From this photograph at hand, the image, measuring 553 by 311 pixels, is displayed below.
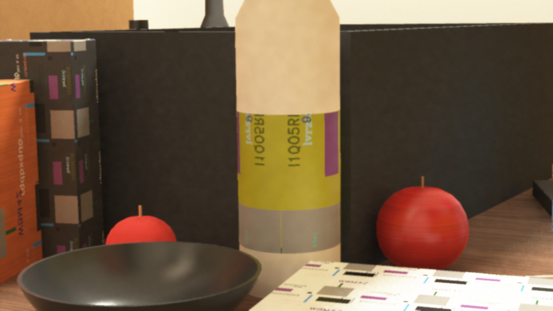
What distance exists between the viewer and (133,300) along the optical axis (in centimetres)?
76.2

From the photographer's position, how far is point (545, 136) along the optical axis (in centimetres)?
130.2

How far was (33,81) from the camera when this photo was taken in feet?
2.972

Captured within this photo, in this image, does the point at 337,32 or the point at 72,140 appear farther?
the point at 72,140

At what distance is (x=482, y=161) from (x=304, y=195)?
401 millimetres

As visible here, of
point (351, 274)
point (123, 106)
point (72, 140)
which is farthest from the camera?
point (123, 106)

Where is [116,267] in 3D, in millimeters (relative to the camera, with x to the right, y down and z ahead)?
(-133, 93, 779)

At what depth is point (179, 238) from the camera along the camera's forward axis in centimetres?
95.2

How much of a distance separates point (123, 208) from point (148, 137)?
0.086 metres

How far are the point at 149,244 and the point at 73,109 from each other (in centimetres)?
18.3

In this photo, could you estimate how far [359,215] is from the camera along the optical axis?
2.797ft

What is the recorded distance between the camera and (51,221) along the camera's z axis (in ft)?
3.030

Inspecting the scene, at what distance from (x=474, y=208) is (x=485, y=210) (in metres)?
0.035

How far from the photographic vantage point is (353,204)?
2.760 ft

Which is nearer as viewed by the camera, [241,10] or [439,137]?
[241,10]

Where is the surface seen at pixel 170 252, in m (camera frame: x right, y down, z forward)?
(-0.089, 0.081, 0.790)

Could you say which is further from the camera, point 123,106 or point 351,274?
point 123,106

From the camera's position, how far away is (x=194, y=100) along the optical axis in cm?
91.8

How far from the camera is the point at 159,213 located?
0.963 meters

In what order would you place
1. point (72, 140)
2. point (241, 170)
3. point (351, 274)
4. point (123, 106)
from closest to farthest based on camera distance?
point (351, 274) → point (241, 170) → point (72, 140) → point (123, 106)

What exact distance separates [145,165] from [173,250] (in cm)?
19.4

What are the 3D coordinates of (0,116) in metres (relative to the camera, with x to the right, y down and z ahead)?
(-0.245, -0.034, 0.833)

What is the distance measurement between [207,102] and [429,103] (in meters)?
0.231
